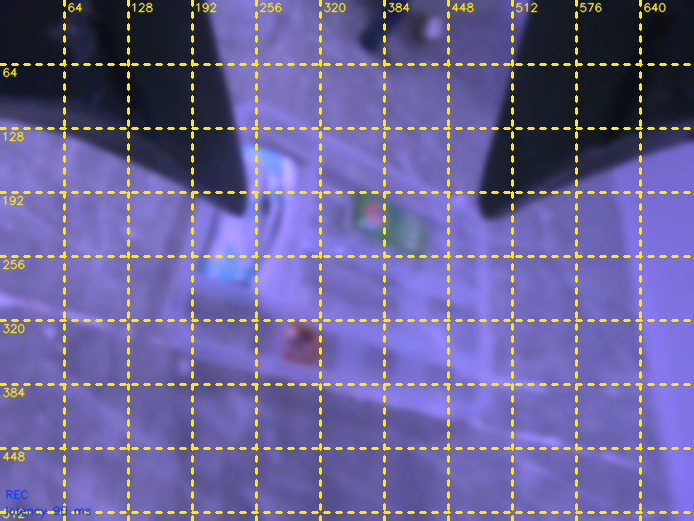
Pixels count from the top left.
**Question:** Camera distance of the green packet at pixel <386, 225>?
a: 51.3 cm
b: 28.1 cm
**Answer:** b

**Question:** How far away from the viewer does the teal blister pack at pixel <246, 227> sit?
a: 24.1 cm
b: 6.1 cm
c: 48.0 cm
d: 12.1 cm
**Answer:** a

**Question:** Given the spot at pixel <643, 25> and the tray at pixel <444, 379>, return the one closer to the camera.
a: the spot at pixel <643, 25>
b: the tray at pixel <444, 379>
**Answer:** a

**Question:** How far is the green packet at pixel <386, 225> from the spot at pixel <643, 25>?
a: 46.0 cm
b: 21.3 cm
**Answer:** b

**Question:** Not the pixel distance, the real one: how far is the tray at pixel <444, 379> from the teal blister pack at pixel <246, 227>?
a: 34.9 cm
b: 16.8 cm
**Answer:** b

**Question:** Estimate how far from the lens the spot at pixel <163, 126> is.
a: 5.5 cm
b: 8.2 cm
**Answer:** b

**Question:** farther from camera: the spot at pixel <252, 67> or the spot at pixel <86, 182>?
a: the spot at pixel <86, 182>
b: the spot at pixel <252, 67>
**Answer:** b

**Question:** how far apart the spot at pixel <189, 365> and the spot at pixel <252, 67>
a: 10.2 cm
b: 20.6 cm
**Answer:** b

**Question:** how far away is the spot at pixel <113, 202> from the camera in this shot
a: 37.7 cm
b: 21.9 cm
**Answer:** b

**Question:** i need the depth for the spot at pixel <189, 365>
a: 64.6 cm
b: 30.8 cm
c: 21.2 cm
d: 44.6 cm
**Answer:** c

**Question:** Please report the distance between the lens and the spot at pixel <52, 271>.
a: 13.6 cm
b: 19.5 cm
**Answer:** b

